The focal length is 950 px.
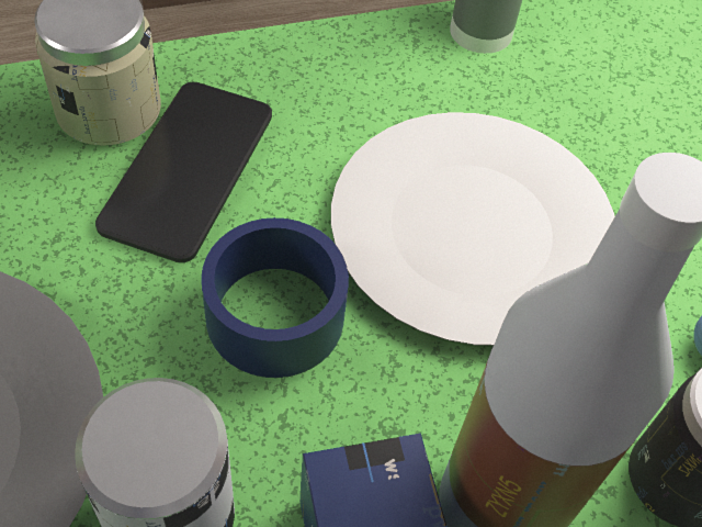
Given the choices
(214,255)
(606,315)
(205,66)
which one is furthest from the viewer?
(205,66)

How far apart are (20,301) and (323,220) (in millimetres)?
214

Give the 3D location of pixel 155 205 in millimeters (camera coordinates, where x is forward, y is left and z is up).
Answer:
(666, 139, 41)

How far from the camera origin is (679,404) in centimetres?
51.6

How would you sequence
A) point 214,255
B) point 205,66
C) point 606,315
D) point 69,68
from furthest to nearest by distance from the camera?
point 205,66 → point 69,68 → point 214,255 → point 606,315

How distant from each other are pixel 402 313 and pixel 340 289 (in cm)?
5.4

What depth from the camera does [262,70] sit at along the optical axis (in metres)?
0.76

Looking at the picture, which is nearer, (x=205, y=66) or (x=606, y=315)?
(x=606, y=315)

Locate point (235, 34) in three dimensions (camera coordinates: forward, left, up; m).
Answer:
(0.779, 0.096, 0.189)

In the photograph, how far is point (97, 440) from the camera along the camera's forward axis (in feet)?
1.50

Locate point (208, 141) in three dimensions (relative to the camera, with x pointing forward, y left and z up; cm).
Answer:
(70.2, 10.6, 9.1)

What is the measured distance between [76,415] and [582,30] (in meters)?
0.52

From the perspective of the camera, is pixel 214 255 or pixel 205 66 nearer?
pixel 214 255

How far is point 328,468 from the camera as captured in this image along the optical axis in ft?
1.63

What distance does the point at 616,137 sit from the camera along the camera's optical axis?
0.74 m

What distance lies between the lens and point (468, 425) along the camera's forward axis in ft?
1.57

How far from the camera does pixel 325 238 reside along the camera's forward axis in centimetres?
61.0

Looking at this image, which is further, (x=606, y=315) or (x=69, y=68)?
(x=69, y=68)

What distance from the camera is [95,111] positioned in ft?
2.19

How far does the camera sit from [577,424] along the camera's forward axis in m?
0.39

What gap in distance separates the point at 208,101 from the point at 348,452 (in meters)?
0.33

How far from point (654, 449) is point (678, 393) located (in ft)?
0.13

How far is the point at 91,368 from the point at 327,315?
149 millimetres
